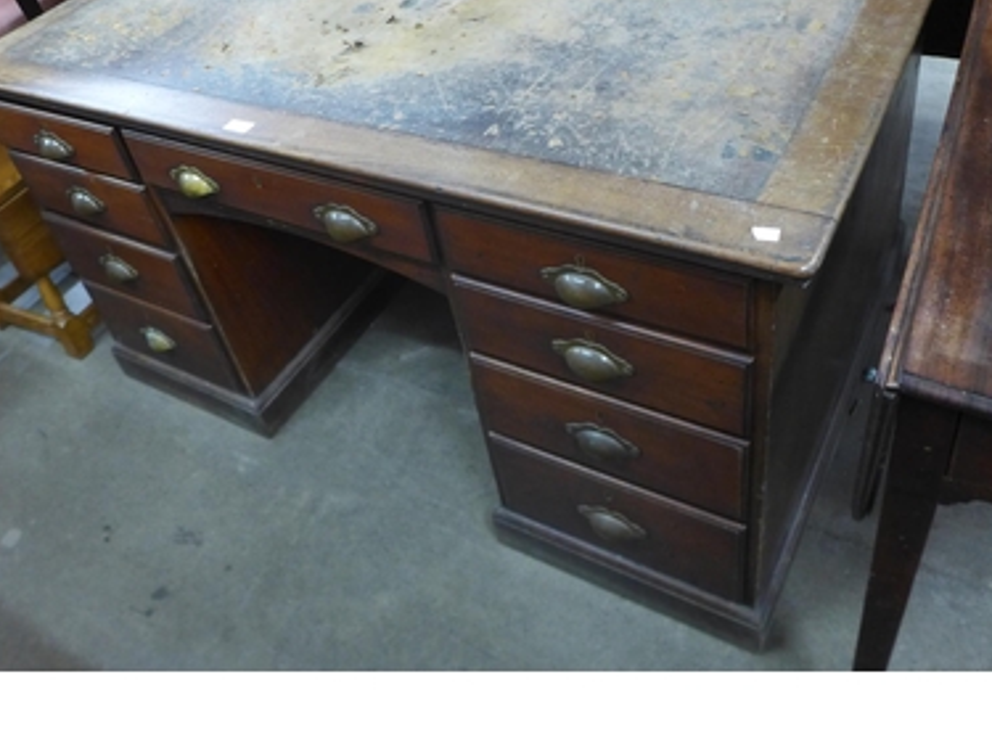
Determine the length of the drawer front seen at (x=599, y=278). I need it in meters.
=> 0.38
